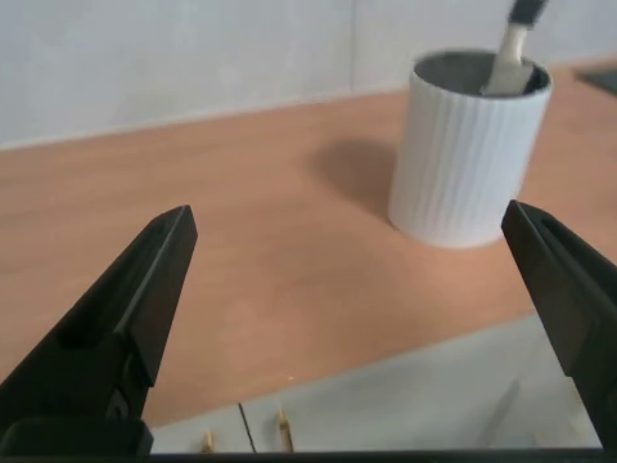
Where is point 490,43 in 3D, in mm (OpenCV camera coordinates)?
(393, -407, 902)

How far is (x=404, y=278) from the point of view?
491mm

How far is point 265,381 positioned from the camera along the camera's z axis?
39.6 cm

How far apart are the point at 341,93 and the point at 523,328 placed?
60.8 cm

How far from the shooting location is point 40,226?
58.2 cm

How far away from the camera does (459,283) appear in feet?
1.591

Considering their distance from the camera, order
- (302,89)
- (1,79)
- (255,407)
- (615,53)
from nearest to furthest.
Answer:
1. (255,407)
2. (1,79)
3. (302,89)
4. (615,53)

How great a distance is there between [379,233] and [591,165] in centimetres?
41.3

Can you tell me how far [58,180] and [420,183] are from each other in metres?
0.555

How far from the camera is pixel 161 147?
744 millimetres

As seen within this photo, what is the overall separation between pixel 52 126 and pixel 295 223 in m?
0.509

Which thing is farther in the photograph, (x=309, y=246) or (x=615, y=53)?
(x=615, y=53)

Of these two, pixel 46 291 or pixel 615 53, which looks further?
pixel 615 53

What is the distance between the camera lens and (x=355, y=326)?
44.1 centimetres

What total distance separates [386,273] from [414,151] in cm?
14.7

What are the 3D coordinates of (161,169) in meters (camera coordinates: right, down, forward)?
(-0.237, -0.100, 0.687)

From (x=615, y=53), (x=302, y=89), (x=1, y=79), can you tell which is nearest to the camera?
(x=1, y=79)

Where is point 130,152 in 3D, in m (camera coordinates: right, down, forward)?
(-0.306, -0.136, 0.735)

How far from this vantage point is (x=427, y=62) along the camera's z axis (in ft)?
1.604

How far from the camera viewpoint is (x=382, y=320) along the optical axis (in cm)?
44.7

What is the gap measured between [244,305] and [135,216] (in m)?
0.236

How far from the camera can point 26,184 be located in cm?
66.6

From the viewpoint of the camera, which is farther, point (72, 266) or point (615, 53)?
point (615, 53)
